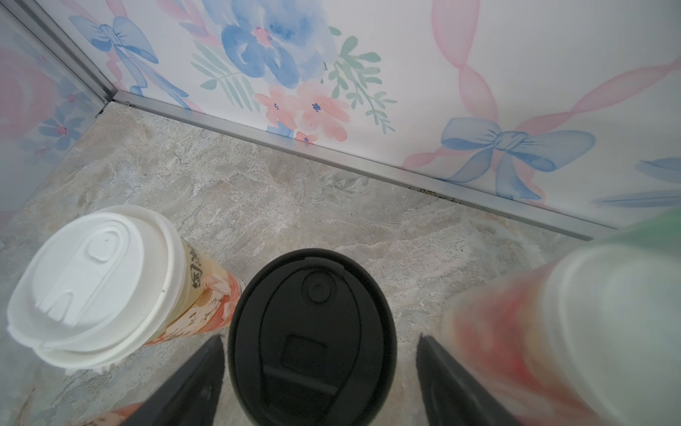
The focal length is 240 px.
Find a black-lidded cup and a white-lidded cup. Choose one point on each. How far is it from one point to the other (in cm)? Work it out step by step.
Black-lidded cup: at (313, 295), depth ≈ 11.9 cm
White-lidded cup: at (96, 288), depth ≈ 12.9 cm
Offset across the image ≈ 11.8 cm
Depth offset = 12.9 − 11.9 = 1.0 cm
Straight-line distance = √(offset across the image² + depth offset²) = √(11.8² + 1.0²) = 11.8 cm
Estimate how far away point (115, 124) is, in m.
0.420
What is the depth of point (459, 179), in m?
0.354
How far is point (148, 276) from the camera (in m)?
0.135
